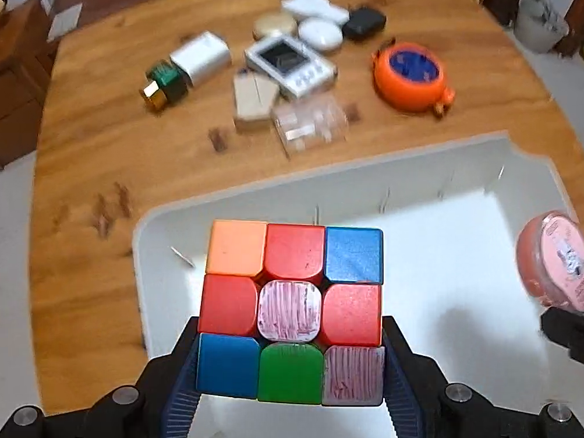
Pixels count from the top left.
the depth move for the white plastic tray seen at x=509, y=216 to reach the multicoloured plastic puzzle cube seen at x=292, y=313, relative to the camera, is closer
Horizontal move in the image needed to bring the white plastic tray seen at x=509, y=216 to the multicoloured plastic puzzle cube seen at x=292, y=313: left.
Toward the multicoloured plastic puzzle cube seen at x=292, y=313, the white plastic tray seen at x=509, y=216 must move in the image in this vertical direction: down.
